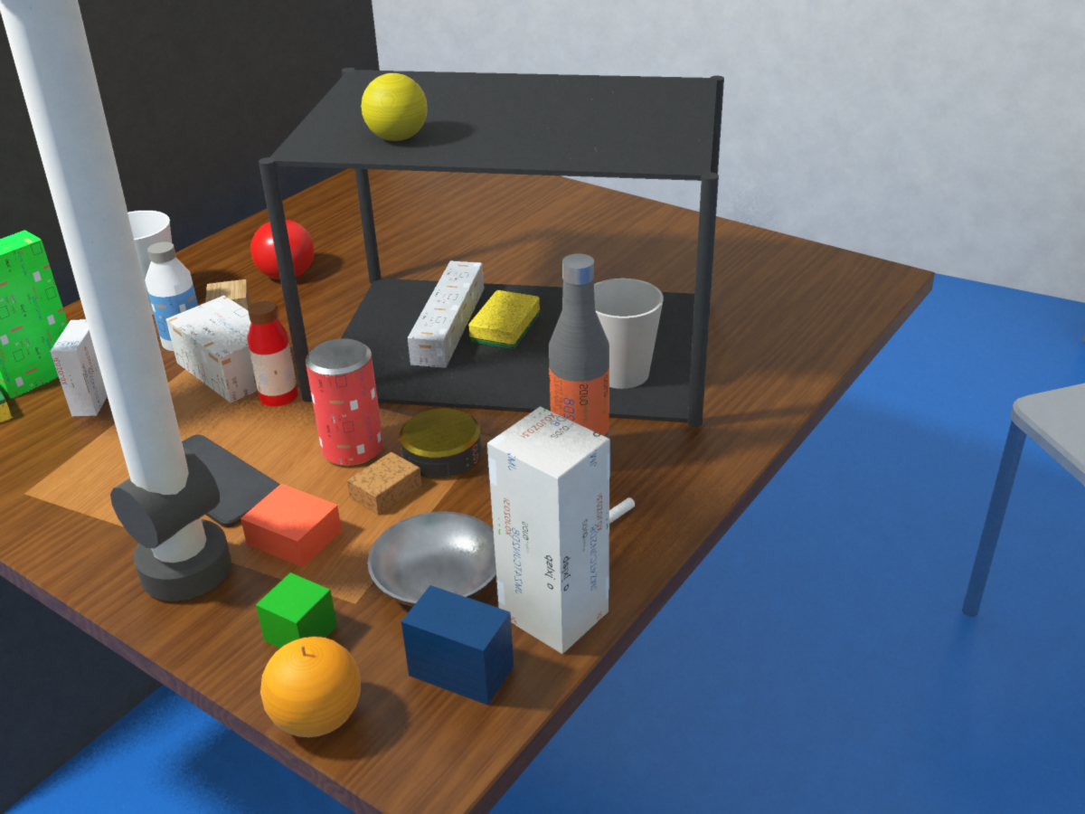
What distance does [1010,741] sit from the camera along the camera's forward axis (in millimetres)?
1808

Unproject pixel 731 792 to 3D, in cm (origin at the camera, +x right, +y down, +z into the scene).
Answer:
(29.7, 60.4, 174.4)

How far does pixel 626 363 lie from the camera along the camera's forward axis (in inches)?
48.97

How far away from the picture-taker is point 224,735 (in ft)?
6.109

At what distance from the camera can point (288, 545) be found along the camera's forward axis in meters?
1.041

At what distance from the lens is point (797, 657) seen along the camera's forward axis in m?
1.966

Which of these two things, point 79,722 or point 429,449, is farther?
point 79,722

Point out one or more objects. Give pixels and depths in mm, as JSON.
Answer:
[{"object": "box", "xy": [551, 525], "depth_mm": 875}]

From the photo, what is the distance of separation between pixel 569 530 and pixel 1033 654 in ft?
4.614

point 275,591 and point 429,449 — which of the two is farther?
point 429,449

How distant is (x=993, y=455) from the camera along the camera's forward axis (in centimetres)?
242.4

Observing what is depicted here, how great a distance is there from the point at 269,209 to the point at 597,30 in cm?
229.5

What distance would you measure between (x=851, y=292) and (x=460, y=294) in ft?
1.664

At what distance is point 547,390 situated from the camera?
1.271 m

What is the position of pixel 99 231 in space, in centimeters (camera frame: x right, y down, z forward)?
(-32.4, -12.8, 81.4)

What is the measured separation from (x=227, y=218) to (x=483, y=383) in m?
0.680

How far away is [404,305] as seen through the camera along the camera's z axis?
1.441 m

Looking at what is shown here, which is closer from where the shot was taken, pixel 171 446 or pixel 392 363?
pixel 171 446
